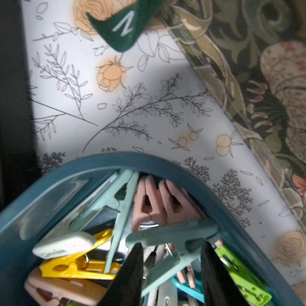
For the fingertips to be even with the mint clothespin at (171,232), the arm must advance 8 mm.
